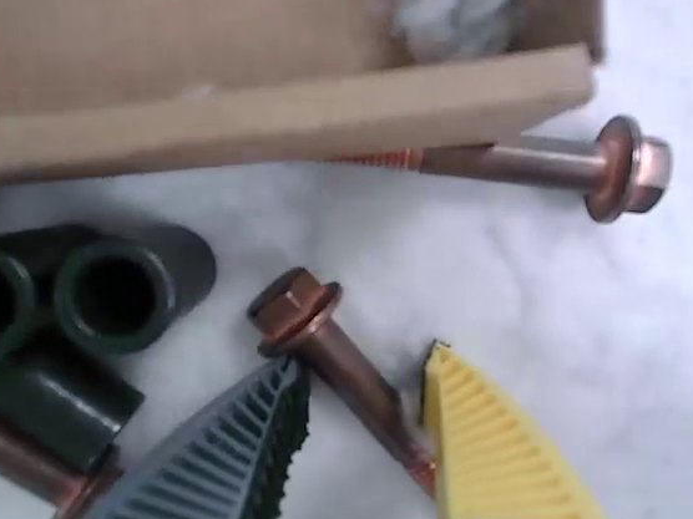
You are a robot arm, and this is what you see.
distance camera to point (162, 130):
68 mm.
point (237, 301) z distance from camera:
124 mm.
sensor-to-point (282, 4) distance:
118 mm.
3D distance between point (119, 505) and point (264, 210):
63 mm.
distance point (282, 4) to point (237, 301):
63 mm.
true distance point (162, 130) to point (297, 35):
62 mm.
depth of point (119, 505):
82 mm.
